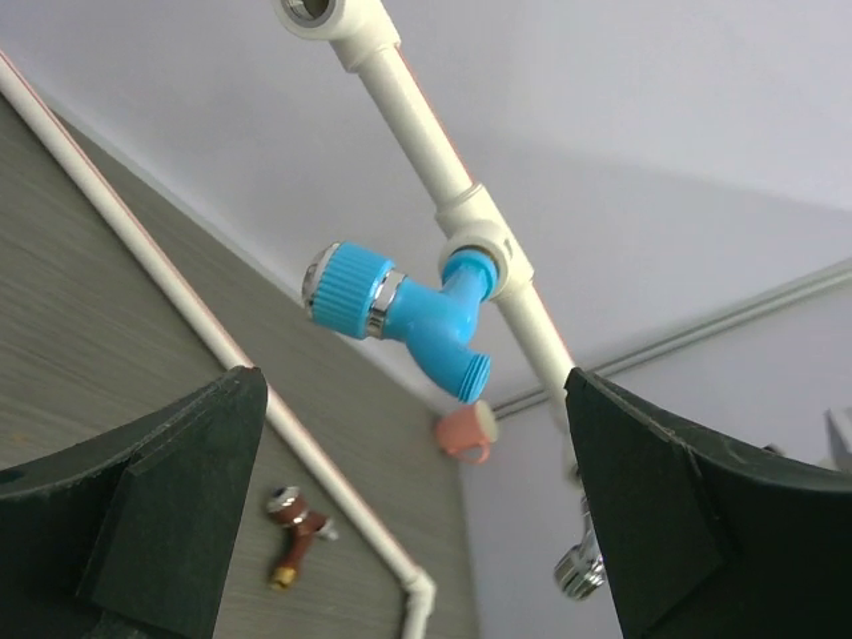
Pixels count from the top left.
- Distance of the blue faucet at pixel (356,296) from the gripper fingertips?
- 6.2 cm.
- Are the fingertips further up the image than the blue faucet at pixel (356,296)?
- No.
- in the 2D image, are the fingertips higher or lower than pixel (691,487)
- Higher.
